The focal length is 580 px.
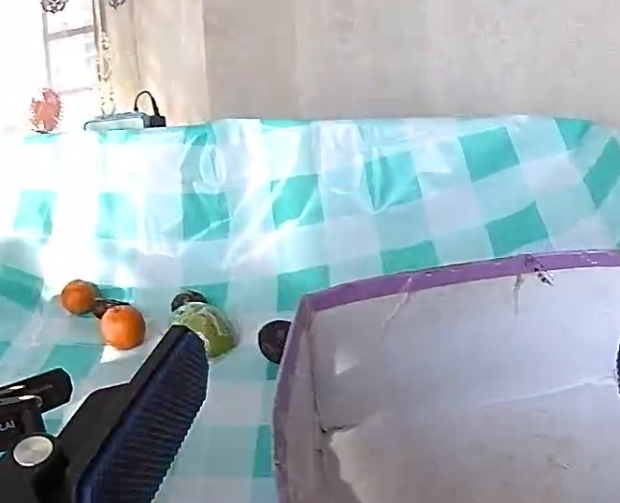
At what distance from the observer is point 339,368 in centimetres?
38.9

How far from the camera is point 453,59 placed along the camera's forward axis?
0.924 m

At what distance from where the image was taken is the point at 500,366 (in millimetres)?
401

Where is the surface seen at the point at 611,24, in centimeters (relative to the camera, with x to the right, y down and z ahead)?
(41.7, -31.5, 68.3)

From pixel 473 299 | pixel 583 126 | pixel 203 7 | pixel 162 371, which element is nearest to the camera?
pixel 162 371

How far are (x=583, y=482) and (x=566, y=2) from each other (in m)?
0.689

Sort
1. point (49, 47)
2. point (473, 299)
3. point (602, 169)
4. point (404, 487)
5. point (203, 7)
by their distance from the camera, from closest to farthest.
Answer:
point (404, 487) < point (473, 299) < point (602, 169) < point (203, 7) < point (49, 47)

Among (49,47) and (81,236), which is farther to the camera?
(49,47)

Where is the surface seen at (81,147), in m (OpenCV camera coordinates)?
(-0.281, -0.117, 0.654)

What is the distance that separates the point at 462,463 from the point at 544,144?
1.233 ft

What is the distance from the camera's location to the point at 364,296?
14.65 inches

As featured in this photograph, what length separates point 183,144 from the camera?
0.643 m

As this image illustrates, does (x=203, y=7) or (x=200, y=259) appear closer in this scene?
(x=200, y=259)

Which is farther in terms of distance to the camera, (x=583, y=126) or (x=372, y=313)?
(x=583, y=126)

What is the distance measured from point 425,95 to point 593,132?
0.486 metres

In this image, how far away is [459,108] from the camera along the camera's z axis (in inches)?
37.31

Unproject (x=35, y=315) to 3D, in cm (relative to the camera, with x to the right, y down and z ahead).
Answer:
(-31.0, 7.8, 59.2)

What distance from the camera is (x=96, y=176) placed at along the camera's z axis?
65.6cm

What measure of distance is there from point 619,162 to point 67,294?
575 mm

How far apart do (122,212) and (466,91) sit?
60.3 cm

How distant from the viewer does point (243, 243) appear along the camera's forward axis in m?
0.649

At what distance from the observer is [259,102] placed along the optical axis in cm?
119.8

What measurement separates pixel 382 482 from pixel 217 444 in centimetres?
12.7
